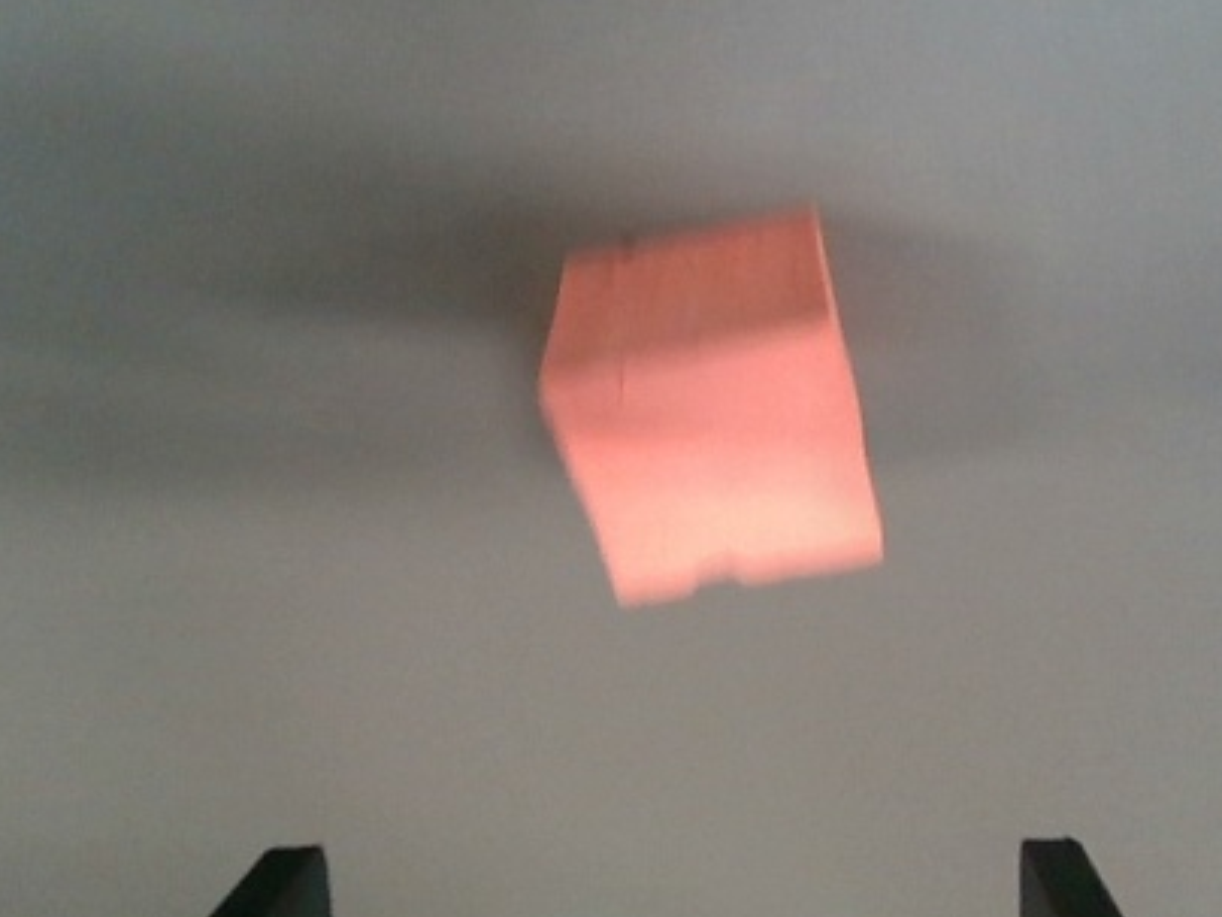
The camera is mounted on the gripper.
Before I do anything, I need to know how wide the orange block at (697, 382) is. [cm]
=> 6.2 cm
How far away does the orange block at (697, 382) sit from the point where this was shot? [cm]
=> 23.8 cm
